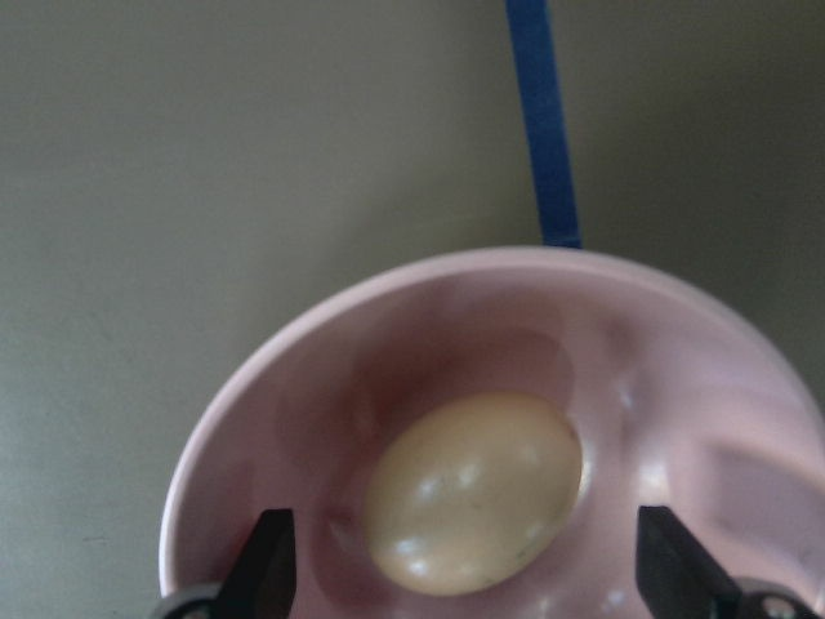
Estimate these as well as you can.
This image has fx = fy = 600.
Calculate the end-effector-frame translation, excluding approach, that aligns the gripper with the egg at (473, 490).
right by 0.1 cm and up by 1.9 cm

